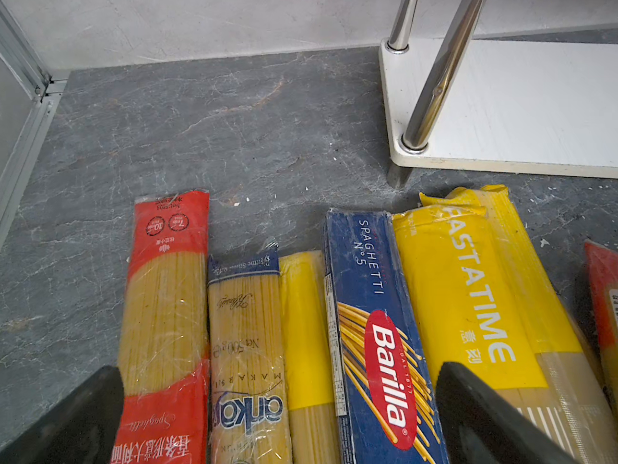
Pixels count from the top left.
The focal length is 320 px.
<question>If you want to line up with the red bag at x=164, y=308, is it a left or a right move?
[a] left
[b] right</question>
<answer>a</answer>
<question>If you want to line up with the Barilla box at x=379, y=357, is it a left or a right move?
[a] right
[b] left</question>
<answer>a</answer>
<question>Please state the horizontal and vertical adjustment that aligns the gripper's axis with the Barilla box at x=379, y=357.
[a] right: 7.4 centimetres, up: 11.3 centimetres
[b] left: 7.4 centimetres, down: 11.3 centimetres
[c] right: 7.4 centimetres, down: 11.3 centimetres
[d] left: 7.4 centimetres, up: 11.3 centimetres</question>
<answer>c</answer>
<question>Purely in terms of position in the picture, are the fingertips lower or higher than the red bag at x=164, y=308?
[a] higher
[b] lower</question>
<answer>b</answer>
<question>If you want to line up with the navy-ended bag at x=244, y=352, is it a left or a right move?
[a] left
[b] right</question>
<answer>a</answer>
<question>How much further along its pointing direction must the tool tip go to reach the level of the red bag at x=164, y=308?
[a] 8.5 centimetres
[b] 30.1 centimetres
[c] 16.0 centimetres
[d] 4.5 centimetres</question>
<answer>c</answer>
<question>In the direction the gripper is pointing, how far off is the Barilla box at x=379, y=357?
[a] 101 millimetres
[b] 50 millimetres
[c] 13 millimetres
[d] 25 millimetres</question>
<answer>a</answer>
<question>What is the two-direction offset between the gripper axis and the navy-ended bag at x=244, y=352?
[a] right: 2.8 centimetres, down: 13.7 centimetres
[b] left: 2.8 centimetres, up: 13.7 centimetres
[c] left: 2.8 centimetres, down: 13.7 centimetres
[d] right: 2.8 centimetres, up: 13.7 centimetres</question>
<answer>c</answer>
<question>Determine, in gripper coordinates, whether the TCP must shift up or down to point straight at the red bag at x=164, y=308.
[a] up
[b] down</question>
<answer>b</answer>
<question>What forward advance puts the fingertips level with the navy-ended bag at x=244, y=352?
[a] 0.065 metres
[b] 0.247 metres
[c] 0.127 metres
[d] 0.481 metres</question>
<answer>c</answer>
